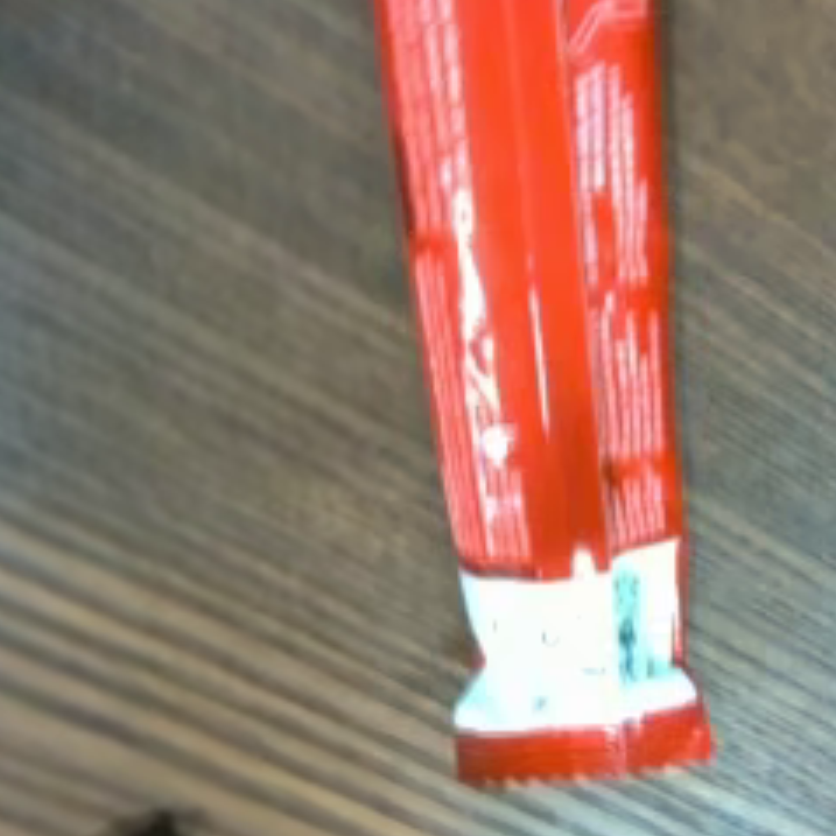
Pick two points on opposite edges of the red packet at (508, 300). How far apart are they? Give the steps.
True span ≈ 2.8 cm
Edges: (418, 307), (666, 290)
Apparent span = sqrt((666 - 418)^2 + (307 - 290)^2) = 249 px
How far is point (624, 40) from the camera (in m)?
0.12
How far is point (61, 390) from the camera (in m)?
0.13
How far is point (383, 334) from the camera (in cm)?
13.4
